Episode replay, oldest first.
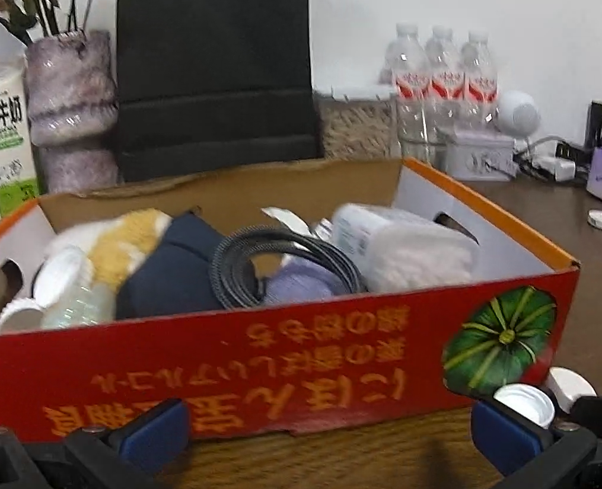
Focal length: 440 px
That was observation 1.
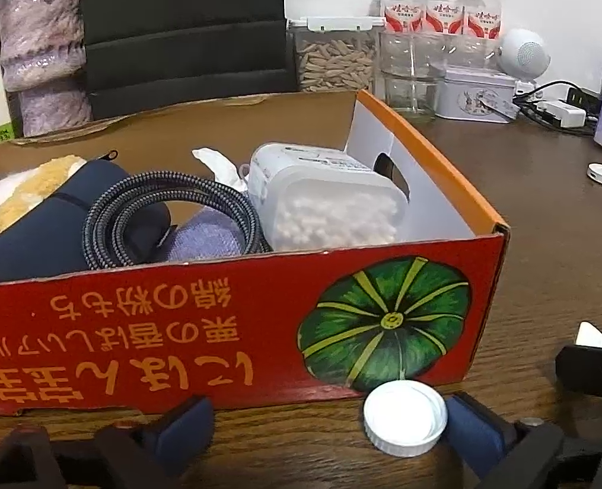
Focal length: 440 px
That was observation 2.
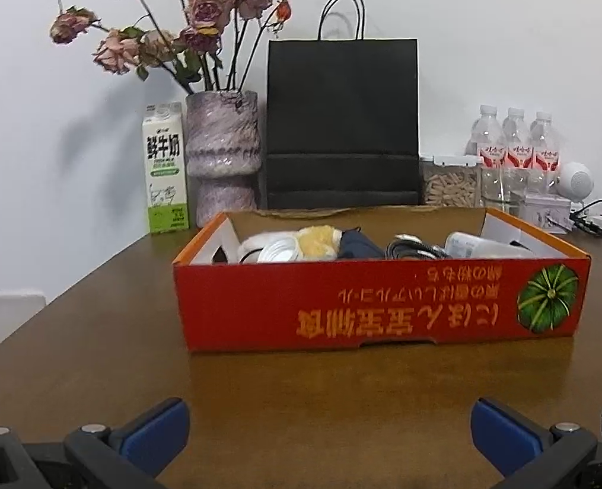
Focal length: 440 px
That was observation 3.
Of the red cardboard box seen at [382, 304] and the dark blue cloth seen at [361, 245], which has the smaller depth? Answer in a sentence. Between the red cardboard box seen at [382, 304] and the dark blue cloth seen at [361, 245], the one closer to the camera is the red cardboard box.
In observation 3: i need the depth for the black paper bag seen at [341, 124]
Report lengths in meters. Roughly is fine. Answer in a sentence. Looking through the camera, the black paper bag seen at [341, 124] is about 0.72 meters away.
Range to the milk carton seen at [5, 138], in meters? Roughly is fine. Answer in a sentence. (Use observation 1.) The depth of the milk carton seen at [5, 138] is 0.53 meters.
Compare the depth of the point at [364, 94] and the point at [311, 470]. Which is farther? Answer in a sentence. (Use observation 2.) For the point at [364, 94] versus the point at [311, 470], the deeper object is the point at [364, 94].
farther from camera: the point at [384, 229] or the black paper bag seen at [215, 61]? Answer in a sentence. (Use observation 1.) Measured from the camera, the farther of the point at [384, 229] and the black paper bag seen at [215, 61] is the black paper bag seen at [215, 61].
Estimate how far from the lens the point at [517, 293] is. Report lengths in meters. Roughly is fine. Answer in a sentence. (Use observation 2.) Measured from the camera, the point at [517, 293] is 0.22 meters away.
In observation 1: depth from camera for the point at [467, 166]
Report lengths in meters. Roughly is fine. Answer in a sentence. The z-distance from the camera to the point at [467, 166] is 0.59 meters.
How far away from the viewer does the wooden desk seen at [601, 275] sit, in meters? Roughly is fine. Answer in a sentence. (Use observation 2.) The range from the camera to the wooden desk seen at [601, 275] is 0.23 meters.
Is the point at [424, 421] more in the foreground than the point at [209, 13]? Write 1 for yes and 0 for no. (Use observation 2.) 1
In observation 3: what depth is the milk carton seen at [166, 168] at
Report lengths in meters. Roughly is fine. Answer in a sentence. The camera's distance to the milk carton seen at [166, 168] comes out to 0.76 meters.
